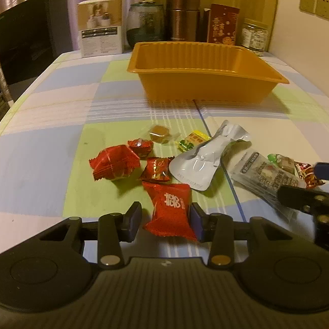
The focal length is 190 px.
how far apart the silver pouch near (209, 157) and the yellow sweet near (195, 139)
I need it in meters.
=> 0.040 m.
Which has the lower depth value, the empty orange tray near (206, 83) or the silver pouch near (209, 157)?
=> The silver pouch.
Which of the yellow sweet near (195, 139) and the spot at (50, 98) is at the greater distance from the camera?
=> The spot at (50, 98).
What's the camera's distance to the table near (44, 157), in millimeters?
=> 211 mm.
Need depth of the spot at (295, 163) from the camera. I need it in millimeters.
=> 209 mm.
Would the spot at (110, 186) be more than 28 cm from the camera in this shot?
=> No.
